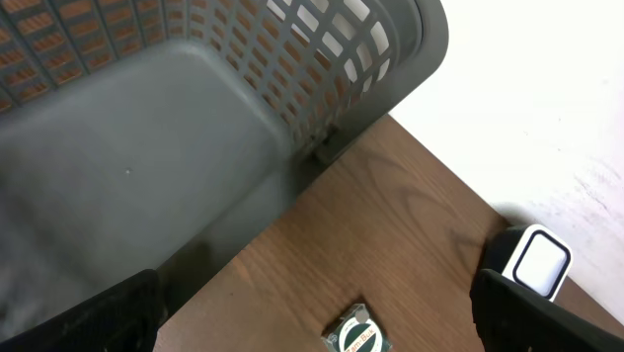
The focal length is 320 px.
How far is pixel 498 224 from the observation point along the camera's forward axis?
1.808 feet

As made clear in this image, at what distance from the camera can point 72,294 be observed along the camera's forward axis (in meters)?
0.301

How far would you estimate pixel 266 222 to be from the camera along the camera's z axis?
14.2 cm

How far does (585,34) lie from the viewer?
321 mm

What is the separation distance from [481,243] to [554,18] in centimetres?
34.1

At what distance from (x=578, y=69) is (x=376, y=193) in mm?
282

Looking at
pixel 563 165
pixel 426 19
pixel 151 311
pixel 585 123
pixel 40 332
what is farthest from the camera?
pixel 563 165

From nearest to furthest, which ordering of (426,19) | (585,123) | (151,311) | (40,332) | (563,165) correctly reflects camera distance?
(40,332) → (151,311) → (426,19) → (585,123) → (563,165)

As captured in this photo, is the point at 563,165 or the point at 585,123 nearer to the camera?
the point at 585,123

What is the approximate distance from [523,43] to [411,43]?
0.231 meters

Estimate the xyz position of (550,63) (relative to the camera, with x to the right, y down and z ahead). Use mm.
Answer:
(271, -127, 358)

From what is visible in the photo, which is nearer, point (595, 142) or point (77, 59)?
point (77, 59)

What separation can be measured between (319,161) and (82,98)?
1.050 ft

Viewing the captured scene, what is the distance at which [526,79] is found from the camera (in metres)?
0.384

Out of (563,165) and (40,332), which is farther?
(563,165)

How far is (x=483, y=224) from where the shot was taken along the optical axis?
1.772 feet

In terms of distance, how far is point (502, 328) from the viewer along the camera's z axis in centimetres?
7.7

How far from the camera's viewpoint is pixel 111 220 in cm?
32.8

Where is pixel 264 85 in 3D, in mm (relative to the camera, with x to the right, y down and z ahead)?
(-59, -112, 399)

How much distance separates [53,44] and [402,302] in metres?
0.492

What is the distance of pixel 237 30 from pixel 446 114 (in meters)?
0.325

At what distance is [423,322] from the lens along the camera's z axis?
0.445m

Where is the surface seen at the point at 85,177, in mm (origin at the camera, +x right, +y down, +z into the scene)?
(-233, 2, 329)
